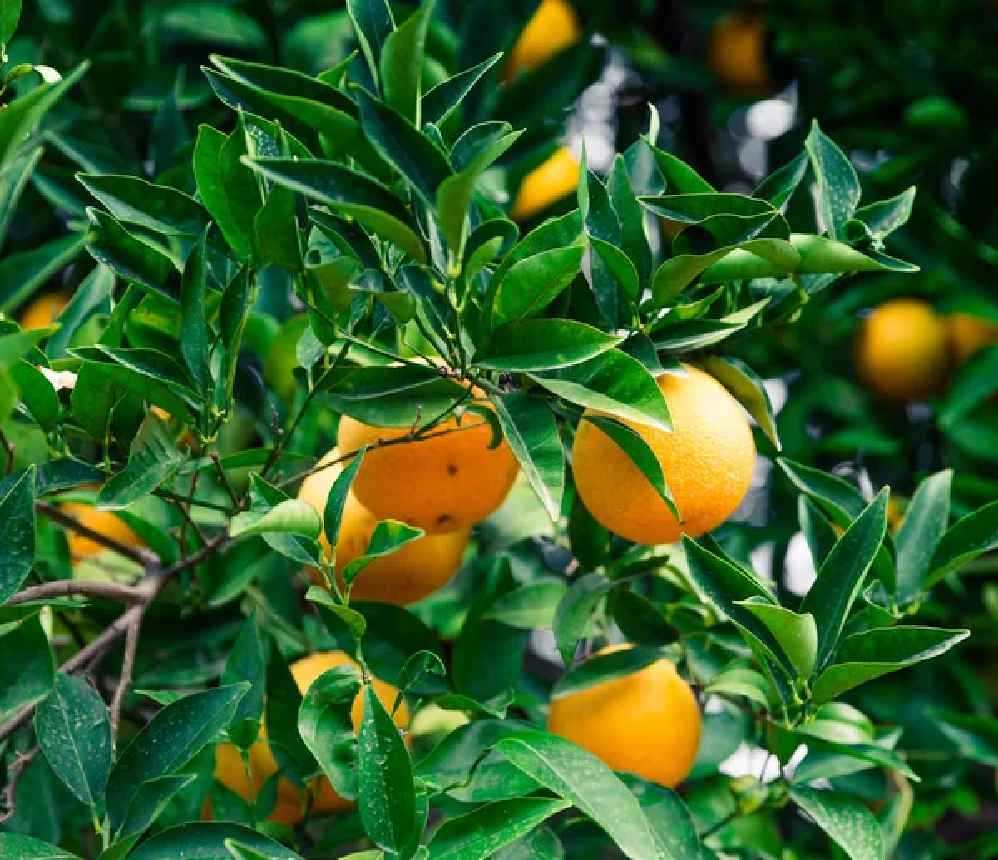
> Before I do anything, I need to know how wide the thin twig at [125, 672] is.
0.5 cm
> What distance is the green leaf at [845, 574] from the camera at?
77.1 cm
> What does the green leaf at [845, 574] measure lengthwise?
7.8 cm
